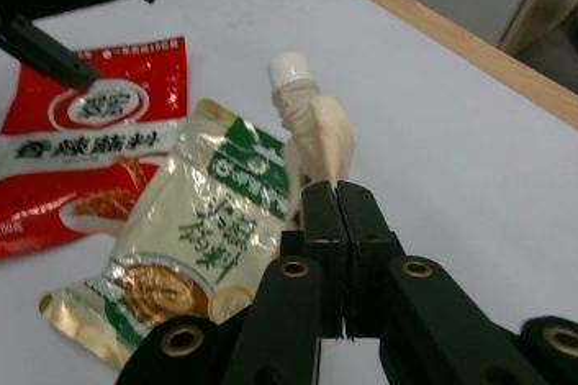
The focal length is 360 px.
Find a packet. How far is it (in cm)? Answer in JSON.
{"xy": [195, 249], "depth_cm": 23.1}
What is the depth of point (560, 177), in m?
0.31
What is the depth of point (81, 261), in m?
0.24
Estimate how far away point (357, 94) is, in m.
0.36
